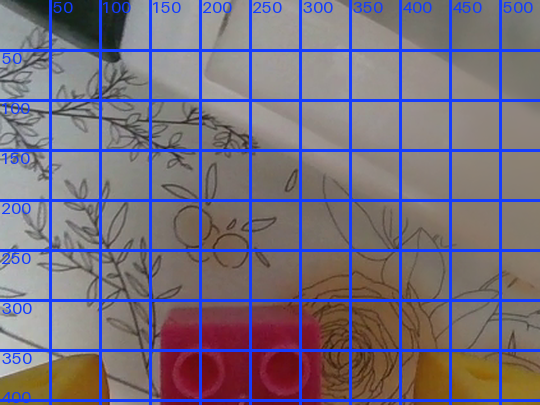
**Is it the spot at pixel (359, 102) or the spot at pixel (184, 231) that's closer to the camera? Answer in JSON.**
{"value": "spot at pixel (359, 102)"}

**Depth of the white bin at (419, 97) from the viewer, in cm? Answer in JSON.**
{"value_cm": 7.8}

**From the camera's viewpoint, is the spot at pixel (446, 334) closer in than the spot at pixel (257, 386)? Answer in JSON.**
{"value": false}

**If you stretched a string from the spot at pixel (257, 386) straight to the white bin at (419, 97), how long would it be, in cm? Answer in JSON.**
{"value_cm": 6.0}

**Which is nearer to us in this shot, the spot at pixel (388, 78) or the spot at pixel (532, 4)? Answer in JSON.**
{"value": "spot at pixel (388, 78)"}

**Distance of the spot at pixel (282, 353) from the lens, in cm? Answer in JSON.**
{"value_cm": 9.7}

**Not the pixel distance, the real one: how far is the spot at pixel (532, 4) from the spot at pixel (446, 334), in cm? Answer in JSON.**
{"value_cm": 8.6}

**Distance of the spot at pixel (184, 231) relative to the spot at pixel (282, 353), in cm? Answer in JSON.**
{"value_cm": 3.7}

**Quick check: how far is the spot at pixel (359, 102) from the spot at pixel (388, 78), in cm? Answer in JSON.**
{"value_cm": 0.7}

